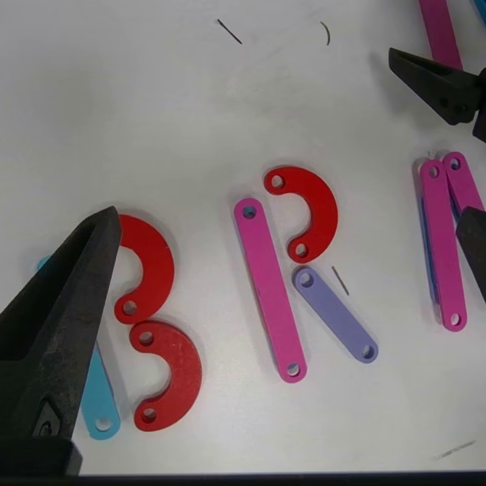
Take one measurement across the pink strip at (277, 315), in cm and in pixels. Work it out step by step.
Real size ≈ 13.1 cm
Edges: (244, 199), (296, 381)
Size in pixels = √((296 - 244)² + (381 - 199)²) = 189 px
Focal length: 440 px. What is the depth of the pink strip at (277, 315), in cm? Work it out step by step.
Distance = focal length · real size / size in pixels = 440 · 13.1 / 189 = 30.5 cm
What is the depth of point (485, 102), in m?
0.265
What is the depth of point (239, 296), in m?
0.302
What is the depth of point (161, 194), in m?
0.289
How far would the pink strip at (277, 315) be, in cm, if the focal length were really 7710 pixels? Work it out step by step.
Distance = focal length · real size / size in pixels = 7710 · 13.1 / 189 = 534.4 cm
